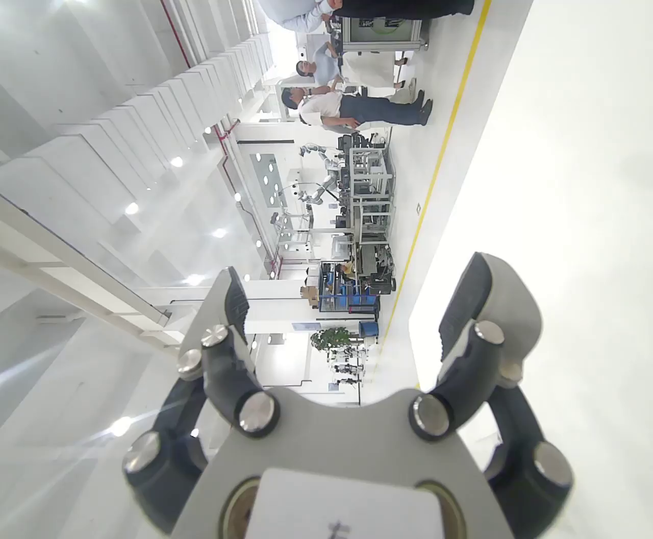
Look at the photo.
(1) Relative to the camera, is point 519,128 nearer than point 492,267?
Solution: no
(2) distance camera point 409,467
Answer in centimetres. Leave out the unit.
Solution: 5.0
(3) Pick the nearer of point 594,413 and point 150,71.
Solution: point 594,413
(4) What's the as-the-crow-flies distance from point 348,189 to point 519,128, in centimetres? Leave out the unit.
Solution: 436.6
